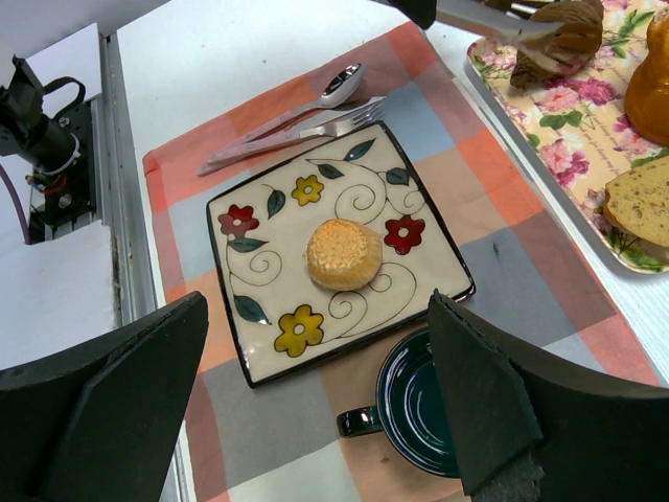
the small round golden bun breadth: 66 millimetres
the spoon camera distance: 460 millimetres
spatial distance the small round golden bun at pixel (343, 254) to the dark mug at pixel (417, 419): 142 millimetres
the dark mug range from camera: 260 millimetres
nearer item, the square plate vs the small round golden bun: the small round golden bun
